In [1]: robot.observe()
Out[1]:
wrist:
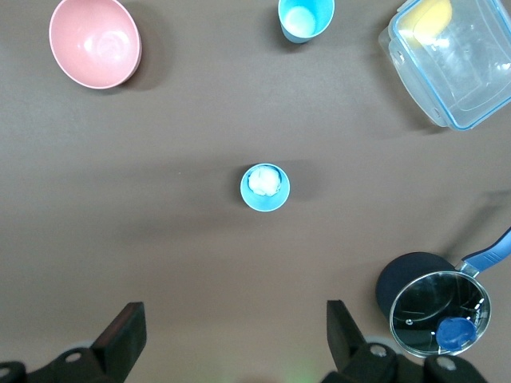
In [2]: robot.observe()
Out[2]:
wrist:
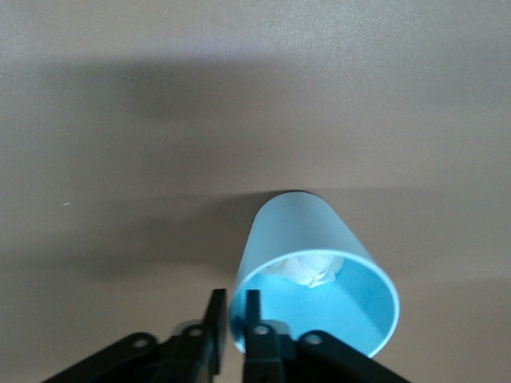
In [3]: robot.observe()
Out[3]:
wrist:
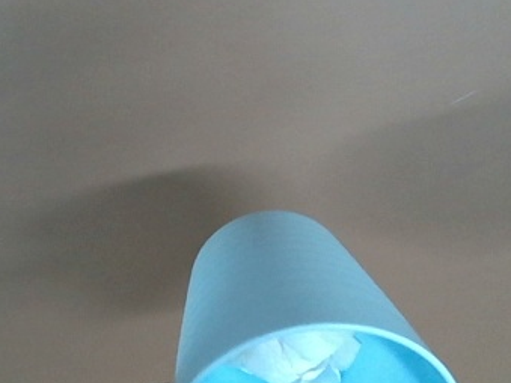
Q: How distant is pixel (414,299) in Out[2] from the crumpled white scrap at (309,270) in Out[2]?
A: about 10.9 cm
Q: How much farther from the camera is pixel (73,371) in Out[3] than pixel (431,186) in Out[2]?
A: 13.7 cm
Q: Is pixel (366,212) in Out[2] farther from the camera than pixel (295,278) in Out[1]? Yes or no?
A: no
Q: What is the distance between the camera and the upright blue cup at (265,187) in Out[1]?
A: about 54.7 cm
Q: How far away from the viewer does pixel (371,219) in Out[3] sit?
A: about 30.8 cm
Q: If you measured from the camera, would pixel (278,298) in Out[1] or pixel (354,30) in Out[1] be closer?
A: pixel (354,30) in Out[1]
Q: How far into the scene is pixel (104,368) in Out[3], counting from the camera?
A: about 34.2 cm
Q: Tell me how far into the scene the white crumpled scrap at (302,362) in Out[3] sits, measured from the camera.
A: about 20.7 cm
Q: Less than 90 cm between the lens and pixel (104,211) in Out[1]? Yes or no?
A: yes
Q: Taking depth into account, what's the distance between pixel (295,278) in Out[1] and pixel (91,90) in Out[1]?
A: about 50.8 cm
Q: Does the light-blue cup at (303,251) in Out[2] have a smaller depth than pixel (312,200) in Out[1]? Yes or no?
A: yes
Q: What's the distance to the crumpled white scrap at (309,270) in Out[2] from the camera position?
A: about 19.8 cm
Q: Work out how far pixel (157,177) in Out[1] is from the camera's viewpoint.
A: about 56.4 cm
